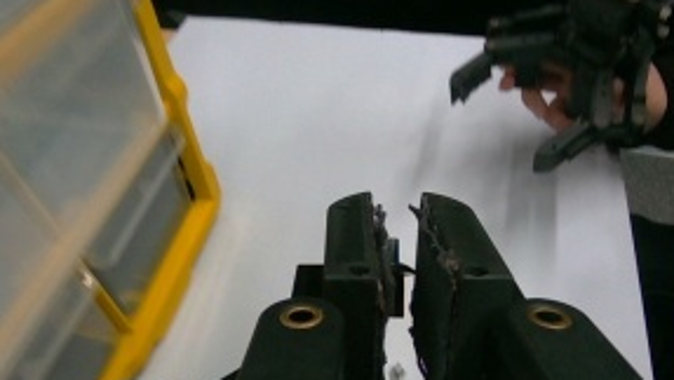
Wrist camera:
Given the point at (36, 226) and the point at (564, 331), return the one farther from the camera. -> point at (36, 226)
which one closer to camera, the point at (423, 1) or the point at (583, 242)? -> point at (583, 242)
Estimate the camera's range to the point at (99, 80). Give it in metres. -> 0.279
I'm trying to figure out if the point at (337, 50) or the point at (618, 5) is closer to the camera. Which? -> point at (618, 5)
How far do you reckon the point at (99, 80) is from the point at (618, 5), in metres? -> 0.313
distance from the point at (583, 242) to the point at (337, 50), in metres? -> 0.343
